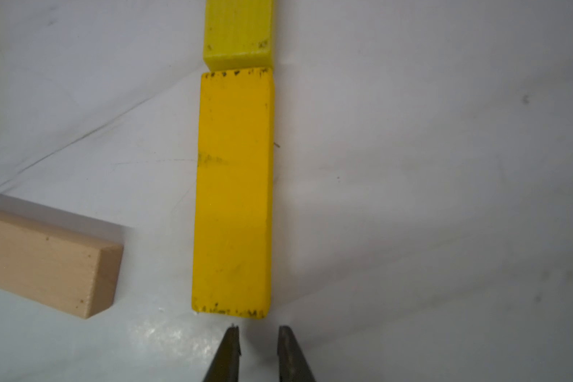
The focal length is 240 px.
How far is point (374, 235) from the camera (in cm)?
9.6
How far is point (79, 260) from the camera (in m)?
0.105
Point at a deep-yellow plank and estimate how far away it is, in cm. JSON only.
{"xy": [232, 192], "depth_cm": 9.2}
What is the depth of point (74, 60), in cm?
12.7
